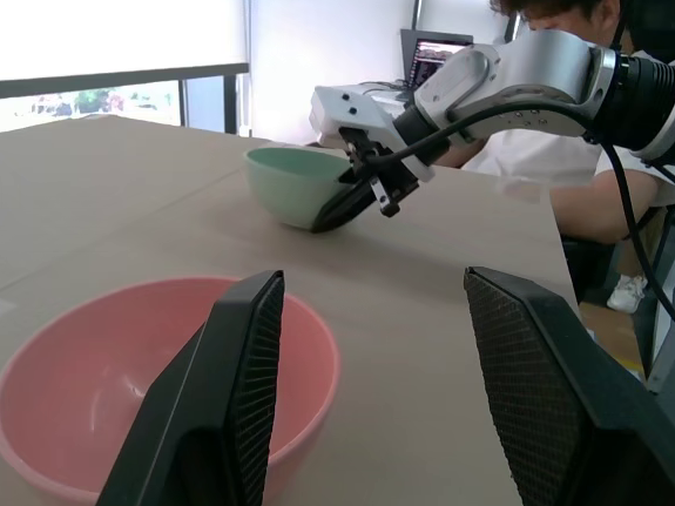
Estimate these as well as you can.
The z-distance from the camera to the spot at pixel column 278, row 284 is 10 centimetres.
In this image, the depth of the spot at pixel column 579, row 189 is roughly 83 centimetres.
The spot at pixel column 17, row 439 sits 17 centimetres from the camera.
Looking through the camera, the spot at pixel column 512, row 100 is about 32 centimetres away.
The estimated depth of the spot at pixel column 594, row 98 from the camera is 31 centimetres.
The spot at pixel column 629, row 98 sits 31 centimetres from the camera.
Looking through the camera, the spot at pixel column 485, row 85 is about 32 centimetres away.
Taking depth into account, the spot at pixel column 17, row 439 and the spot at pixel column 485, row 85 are 33 centimetres apart.
